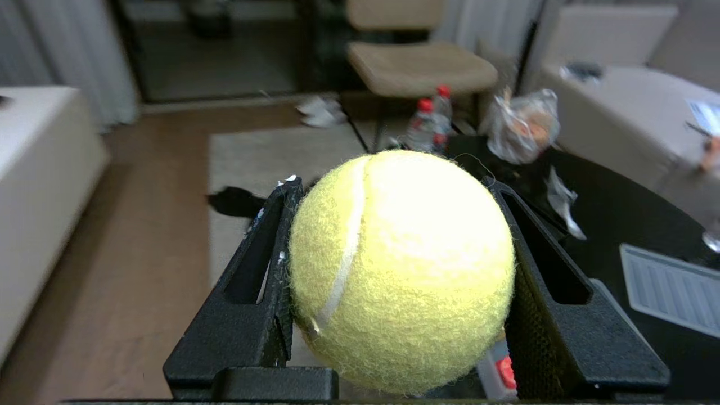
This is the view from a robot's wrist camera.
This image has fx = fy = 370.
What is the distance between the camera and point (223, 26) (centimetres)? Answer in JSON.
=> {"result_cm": 211.8}
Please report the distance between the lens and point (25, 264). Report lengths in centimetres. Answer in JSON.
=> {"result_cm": 98.3}
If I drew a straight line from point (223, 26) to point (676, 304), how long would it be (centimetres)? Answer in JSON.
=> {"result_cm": 232.7}
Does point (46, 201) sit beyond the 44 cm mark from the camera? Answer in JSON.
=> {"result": true}
